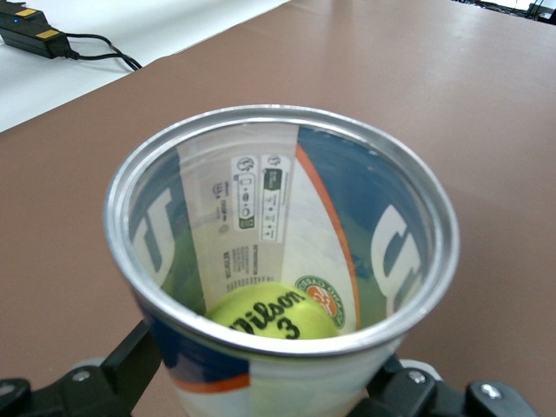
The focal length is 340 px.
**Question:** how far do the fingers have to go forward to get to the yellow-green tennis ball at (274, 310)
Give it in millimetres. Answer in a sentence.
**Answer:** The along-axis distance from the fingertips to the yellow-green tennis ball at (274, 310) works out to 18 millimetres.

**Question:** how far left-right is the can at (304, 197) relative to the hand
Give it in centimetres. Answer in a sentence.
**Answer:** To be in line with the can at (304, 197), the fingertips should slide 2 centimetres to the right.

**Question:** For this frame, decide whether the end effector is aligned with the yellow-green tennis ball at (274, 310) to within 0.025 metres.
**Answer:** yep

